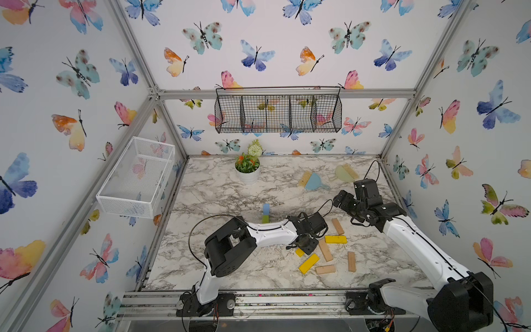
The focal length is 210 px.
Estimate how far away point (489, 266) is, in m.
0.65
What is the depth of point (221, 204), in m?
1.03
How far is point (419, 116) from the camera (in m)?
0.98
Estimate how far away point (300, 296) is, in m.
0.78
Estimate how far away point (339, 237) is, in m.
0.91
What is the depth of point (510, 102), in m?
0.59
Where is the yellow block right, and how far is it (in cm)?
(329, 238), 91.0 cm
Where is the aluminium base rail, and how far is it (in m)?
(259, 303), 0.762 m
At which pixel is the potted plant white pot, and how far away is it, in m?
(247, 165), 0.979 m
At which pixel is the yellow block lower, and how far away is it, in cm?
(309, 263), 84.4 cm
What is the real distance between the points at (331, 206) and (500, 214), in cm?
48.3
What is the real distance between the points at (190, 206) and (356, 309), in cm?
82.4
